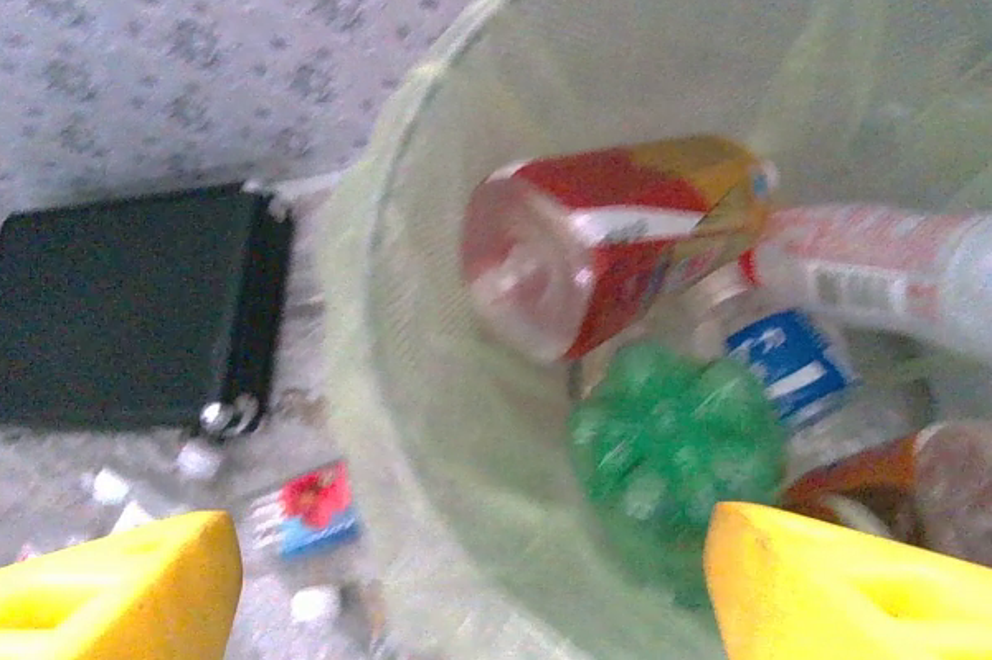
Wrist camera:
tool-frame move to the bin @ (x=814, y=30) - 0.134 m right, 0.059 m up, 0.197 m forward.
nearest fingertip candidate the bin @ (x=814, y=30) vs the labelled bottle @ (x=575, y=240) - The labelled bottle.
